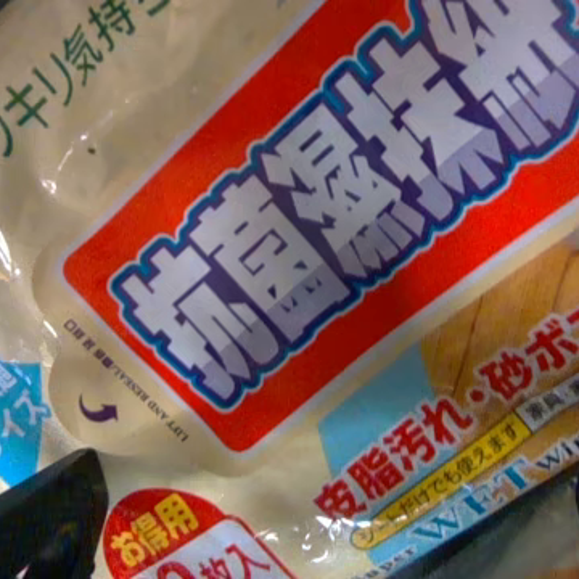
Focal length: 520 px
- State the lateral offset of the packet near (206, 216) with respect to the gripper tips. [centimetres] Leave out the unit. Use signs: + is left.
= +2.0
